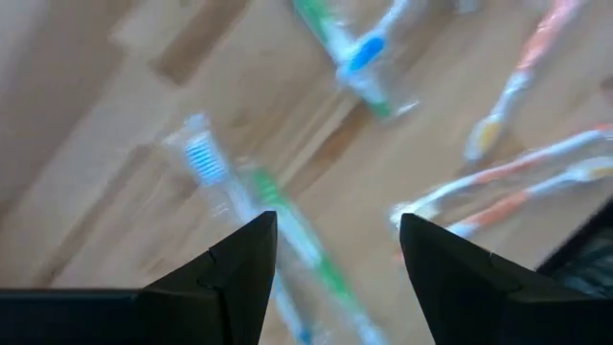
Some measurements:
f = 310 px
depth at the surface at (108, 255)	200 millimeters.
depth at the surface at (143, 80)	172 millimeters.
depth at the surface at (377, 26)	184 millimeters.
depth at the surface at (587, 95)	228 millimeters.
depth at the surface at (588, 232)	269 millimeters.
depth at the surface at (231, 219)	207 millimeters.
